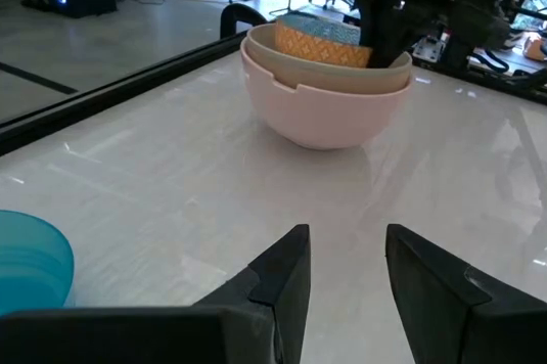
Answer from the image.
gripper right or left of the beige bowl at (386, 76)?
left

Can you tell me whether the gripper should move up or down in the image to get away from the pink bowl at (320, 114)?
down

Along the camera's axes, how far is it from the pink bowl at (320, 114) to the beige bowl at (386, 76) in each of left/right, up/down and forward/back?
0.058m to the right, then 0.033m up, then 0.002m back

